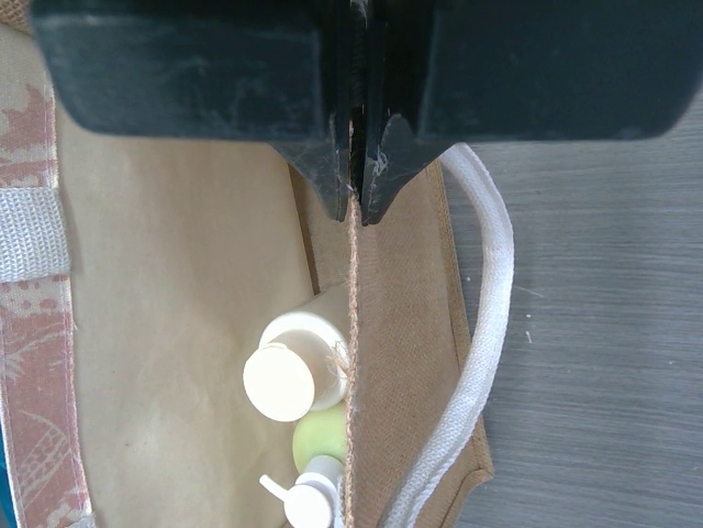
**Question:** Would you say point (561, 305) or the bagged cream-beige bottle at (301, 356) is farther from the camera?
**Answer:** point (561, 305)

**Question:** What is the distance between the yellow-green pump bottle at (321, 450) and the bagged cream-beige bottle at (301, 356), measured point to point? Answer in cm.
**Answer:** 7.5

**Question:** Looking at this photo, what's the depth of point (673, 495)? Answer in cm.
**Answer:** 32.6

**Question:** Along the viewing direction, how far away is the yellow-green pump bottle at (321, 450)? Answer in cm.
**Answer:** 27.3

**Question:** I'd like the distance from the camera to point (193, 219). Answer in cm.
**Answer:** 26.8

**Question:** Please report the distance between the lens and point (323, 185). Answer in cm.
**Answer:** 10.5

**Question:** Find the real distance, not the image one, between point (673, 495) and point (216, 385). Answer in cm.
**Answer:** 35.3

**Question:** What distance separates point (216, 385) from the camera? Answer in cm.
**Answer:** 28.9

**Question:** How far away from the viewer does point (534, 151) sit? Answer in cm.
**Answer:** 32.7

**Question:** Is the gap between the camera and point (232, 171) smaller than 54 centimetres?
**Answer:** yes

